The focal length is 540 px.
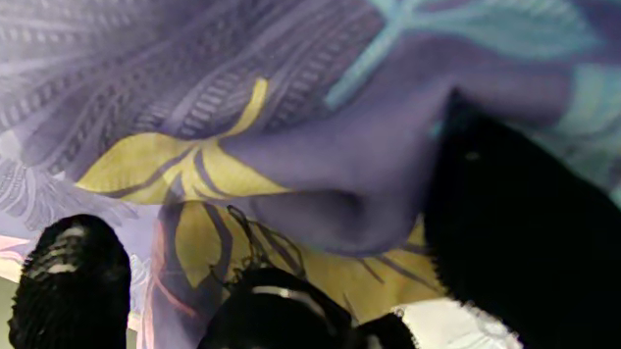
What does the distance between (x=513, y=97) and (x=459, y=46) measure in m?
0.012

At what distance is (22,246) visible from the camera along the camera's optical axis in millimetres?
222

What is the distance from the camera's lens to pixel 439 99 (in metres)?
0.088

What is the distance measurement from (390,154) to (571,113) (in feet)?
0.095

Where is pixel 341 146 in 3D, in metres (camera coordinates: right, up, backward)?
(0.005, 0.005, -0.093)

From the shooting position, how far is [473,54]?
0.088 metres

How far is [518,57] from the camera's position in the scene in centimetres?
8.8

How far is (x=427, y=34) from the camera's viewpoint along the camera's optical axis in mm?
88

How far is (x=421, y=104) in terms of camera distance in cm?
8.9

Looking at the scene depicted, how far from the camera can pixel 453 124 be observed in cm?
9.0

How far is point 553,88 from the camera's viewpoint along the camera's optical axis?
9.0cm

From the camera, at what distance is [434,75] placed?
8.9cm

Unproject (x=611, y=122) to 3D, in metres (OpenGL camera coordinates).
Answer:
(0.047, 0.008, -0.093)

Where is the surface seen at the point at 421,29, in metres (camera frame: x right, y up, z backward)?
(0.016, 0.022, -0.088)
